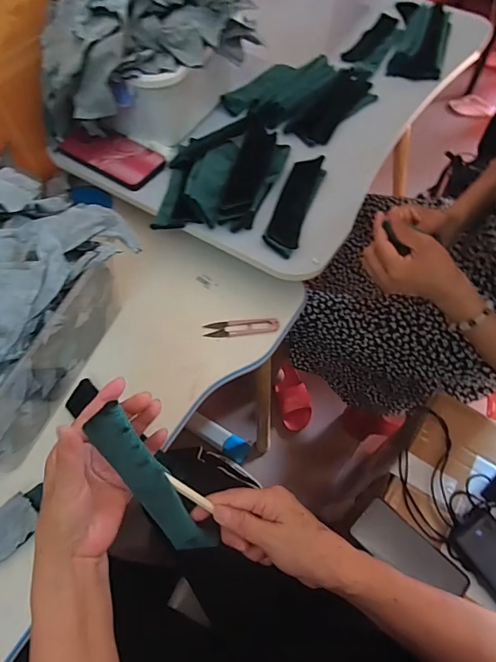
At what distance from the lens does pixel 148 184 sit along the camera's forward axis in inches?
24.83

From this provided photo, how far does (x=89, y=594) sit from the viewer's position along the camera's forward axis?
342 mm

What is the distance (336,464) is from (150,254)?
826 millimetres

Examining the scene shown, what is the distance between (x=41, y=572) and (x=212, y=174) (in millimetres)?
504

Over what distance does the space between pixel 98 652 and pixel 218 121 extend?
28.25 inches

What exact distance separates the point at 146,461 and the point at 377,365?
1.815ft

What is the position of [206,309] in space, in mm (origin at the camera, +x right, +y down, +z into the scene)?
(-61, -31, 615)

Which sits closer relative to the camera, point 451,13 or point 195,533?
point 195,533

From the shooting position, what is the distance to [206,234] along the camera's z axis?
0.578 m

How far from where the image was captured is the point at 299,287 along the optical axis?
60.9 cm

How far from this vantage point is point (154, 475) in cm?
36.1

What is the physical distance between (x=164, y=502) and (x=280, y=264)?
1.059ft

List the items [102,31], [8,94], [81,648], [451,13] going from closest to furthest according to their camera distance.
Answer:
[81,648], [102,31], [8,94], [451,13]

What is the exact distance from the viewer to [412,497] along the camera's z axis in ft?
2.180

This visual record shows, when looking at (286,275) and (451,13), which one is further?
(451,13)

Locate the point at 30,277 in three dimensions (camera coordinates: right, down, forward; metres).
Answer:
(-0.207, -0.050, 0.403)

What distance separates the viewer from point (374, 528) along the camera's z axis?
64.0cm

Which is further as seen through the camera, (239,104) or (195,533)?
(239,104)

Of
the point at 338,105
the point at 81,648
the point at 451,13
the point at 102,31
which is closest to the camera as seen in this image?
the point at 81,648

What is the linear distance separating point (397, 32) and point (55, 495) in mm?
1032

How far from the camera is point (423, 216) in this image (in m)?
0.587

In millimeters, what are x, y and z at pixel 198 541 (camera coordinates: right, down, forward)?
(-45, 191, 385)

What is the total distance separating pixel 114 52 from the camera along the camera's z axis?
1.767 ft
